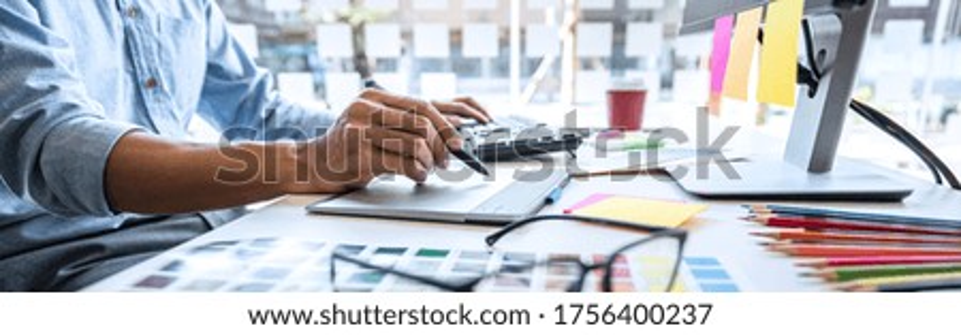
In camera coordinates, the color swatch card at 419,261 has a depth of 17 inches.
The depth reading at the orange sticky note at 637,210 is 21 inches.
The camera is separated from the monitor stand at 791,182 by 24 inches.
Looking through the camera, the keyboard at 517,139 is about 33 inches away.
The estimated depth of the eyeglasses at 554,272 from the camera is 16 inches.
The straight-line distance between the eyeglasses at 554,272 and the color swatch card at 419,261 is 3 inches.
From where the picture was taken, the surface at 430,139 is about 24 inches away.
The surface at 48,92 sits 22 inches from the camera.
